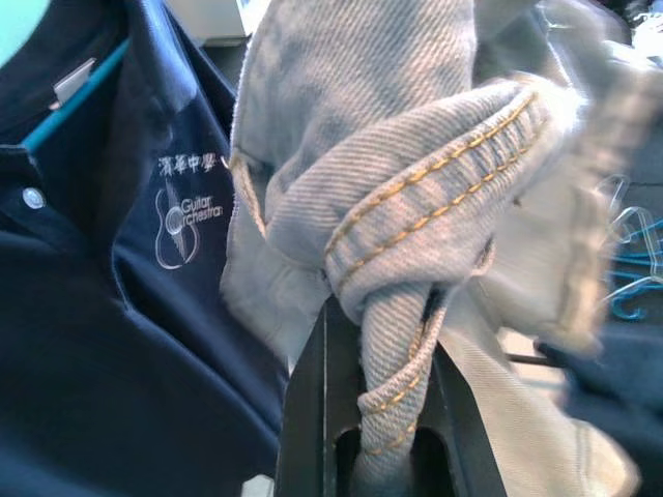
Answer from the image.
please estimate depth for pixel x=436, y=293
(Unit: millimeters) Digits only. 69
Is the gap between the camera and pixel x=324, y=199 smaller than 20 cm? yes
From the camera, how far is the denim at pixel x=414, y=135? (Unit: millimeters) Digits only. 66
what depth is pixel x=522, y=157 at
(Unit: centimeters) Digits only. 6.9
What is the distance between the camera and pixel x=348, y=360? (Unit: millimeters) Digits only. 71
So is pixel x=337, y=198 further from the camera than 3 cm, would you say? yes
